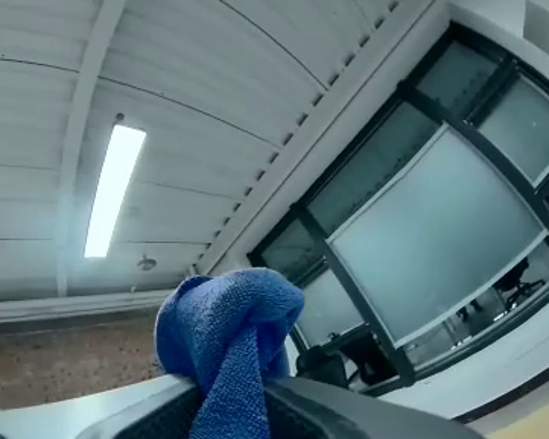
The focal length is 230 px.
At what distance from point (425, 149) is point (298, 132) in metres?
1.240

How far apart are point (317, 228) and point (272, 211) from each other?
0.549 m

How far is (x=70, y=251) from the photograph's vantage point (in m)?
1.795

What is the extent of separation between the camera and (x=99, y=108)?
1.235 meters

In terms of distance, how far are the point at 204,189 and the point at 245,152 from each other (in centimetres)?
56.3

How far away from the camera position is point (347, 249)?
248.4 centimetres

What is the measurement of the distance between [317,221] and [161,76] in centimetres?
215.8

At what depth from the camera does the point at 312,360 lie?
192.5cm

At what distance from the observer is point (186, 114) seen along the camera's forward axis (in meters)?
1.669

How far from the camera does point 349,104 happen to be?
2.165 m

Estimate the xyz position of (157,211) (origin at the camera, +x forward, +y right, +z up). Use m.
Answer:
(2.182, -1.190, 0.106)

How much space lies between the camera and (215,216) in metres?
2.762

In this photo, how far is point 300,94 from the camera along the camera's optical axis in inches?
83.99

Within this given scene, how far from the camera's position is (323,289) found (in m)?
2.553

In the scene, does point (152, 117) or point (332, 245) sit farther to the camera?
point (332, 245)

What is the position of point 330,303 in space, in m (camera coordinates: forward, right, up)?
(2.462, 0.645, -0.902)

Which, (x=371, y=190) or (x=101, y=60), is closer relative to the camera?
(x=101, y=60)

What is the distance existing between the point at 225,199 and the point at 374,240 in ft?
5.456

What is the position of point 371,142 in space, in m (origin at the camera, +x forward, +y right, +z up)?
(2.511, 1.066, 0.851)

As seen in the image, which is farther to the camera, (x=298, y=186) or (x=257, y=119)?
(x=298, y=186)

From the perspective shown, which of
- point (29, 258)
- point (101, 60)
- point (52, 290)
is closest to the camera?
point (101, 60)

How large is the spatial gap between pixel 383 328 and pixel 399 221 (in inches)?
40.83

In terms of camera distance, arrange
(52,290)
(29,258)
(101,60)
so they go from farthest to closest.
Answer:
(52,290), (29,258), (101,60)
